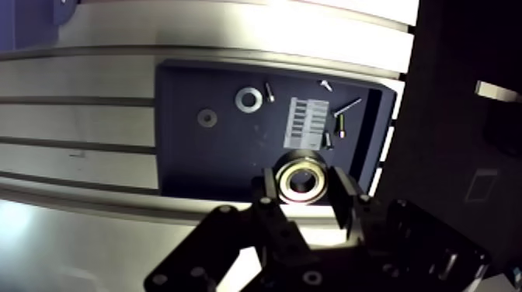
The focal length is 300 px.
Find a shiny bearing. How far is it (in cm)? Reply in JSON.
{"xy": [304, 180], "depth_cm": 18.4}
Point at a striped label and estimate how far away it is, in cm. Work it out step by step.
Position in the image: (307, 123)
Edge pixels: (287, 121), (325, 127)
Span in pixels = √((325 − 287)² + (127 − 121)²) = 38 px
Physical span ≈ 3.7 cm
Distance = focal length × physical span ÷ span in pixels = 300 × 3.7 ÷ 38 = 29.2 cm
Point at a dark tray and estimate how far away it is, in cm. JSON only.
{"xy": [195, 164], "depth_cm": 28.8}
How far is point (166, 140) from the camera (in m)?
0.268
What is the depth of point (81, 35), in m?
0.232
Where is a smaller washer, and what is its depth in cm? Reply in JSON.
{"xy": [207, 118], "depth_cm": 26.9}
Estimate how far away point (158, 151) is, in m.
0.256
